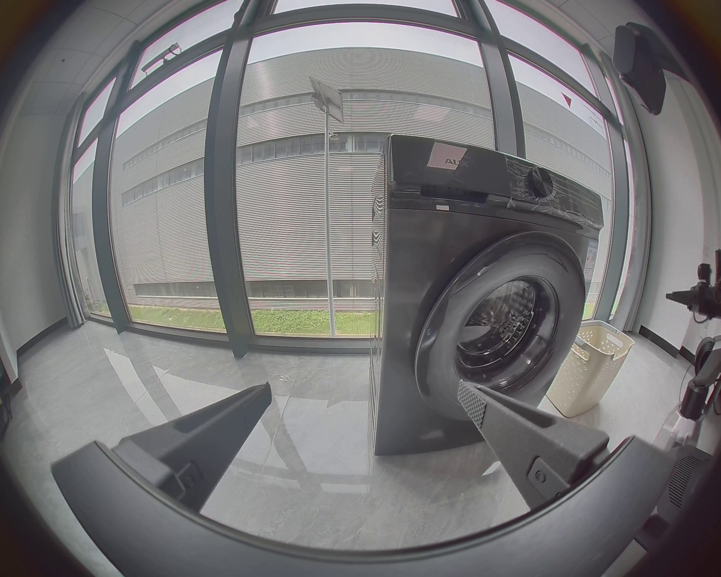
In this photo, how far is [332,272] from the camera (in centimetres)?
99.3

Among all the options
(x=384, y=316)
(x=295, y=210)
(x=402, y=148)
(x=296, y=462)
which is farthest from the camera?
(x=295, y=210)

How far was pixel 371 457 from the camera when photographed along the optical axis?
0.510m

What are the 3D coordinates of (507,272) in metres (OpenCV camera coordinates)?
(0.285, -0.029, 0.318)

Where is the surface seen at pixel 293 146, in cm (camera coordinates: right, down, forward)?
(-31.9, -69.0, 79.6)

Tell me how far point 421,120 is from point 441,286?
93.9cm

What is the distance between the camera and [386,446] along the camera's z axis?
483 millimetres

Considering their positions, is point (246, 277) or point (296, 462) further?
point (246, 277)

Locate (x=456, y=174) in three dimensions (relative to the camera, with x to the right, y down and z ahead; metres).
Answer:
(0.152, -0.178, 0.259)

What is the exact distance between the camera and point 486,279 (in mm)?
322

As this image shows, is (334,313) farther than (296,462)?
Yes

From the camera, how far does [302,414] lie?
0.673 meters

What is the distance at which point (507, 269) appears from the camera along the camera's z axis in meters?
0.316

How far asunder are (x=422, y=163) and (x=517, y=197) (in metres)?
0.182

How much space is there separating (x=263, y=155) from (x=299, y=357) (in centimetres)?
109.0

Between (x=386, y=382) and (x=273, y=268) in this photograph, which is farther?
(x=273, y=268)

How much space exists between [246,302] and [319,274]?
0.473 metres

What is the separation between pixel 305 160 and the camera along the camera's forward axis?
2.695 feet

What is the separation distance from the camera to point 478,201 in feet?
0.895

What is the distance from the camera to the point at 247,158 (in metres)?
0.805

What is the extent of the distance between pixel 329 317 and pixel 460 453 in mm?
866

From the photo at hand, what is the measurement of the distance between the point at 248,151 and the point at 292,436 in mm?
1294

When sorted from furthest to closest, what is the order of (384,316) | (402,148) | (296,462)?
(296,462) → (384,316) → (402,148)
